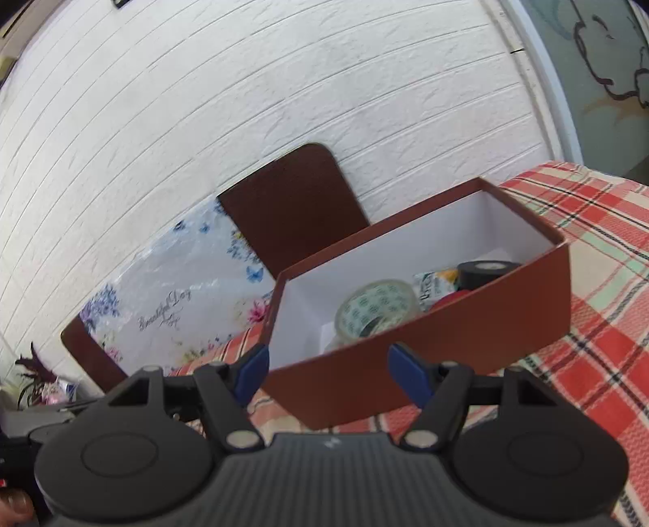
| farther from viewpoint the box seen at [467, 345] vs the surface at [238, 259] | the surface at [238, 259] |
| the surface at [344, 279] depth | 38.5 cm |
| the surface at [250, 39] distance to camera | 38.9 cm |
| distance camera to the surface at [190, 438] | 5.3 cm |
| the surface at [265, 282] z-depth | 54.6 cm |
